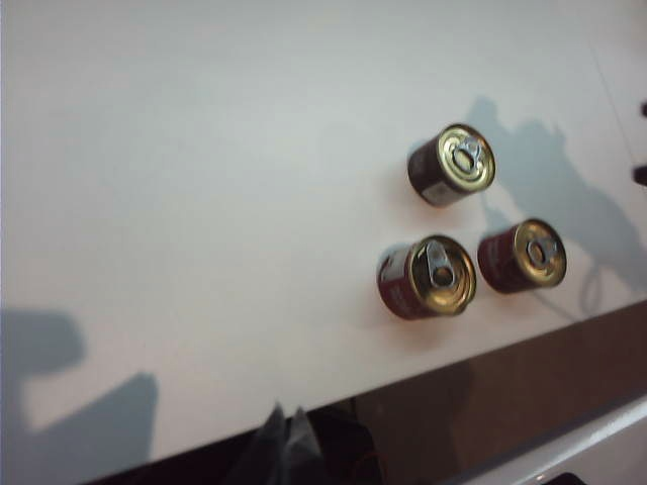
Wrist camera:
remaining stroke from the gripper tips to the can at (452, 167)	24.2 cm
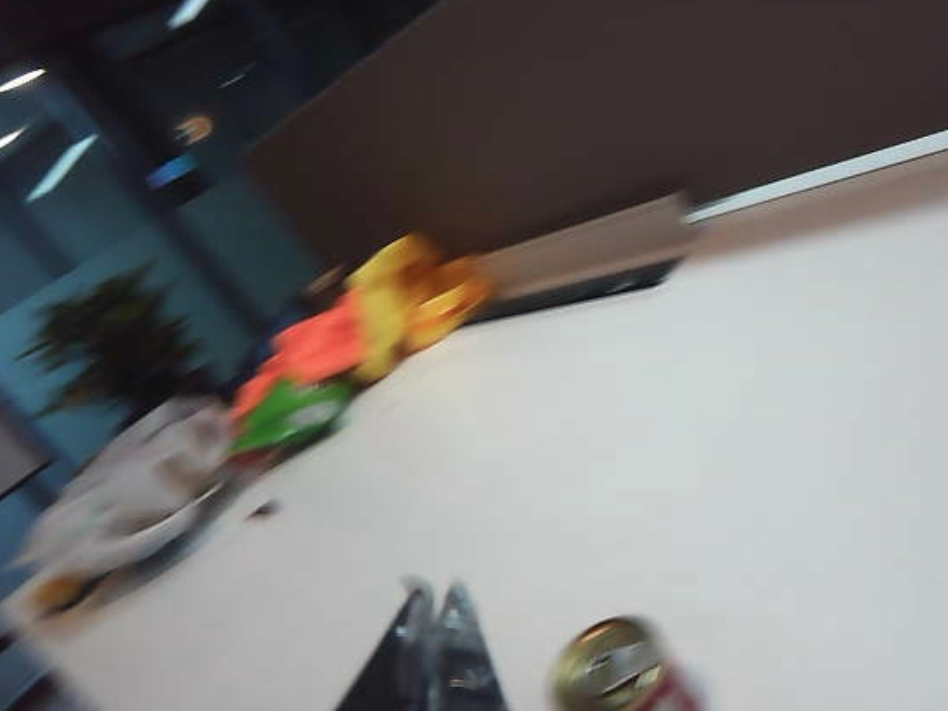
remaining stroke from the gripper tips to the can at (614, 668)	13.2 cm
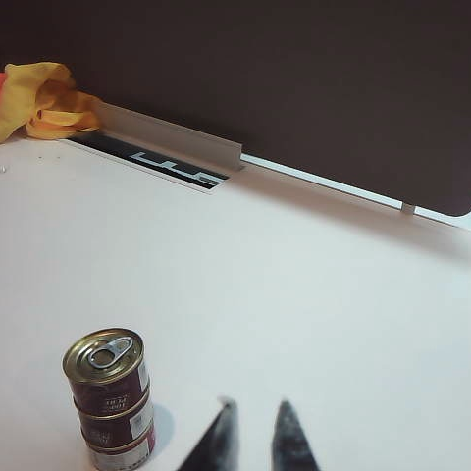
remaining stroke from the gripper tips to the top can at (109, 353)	16.6 cm
